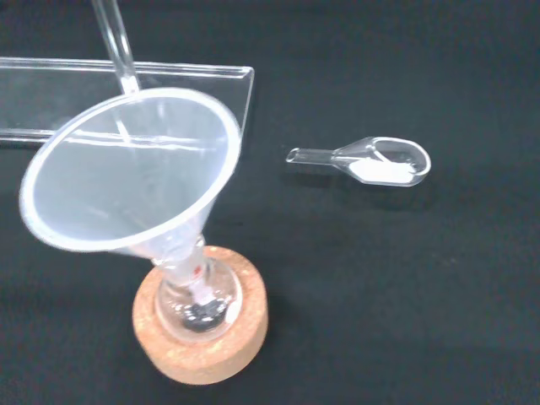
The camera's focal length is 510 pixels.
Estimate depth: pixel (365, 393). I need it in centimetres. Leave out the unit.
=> 30.8
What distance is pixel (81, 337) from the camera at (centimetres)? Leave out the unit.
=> 33.8
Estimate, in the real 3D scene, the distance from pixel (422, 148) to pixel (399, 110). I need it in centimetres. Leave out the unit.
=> 4.6
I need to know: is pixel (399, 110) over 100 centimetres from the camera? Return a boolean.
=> False
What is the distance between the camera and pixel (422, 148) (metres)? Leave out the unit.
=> 0.420
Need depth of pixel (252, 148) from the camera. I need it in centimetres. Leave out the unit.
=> 42.9
